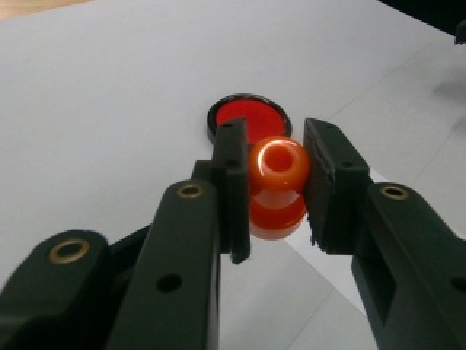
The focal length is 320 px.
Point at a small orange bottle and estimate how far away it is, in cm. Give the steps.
Pixel: (277, 156)
Edges: (279, 136), (279, 238)
Apparent size = 238 - 136 = 102 px
Physical size ≈ 3.6 cm
Distance from the camera = focal length × physical size / apparent size = 320 × 3.6 / 102 = 11.3 cm
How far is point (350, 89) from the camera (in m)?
0.329
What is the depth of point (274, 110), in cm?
26.7
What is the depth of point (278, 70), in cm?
32.9
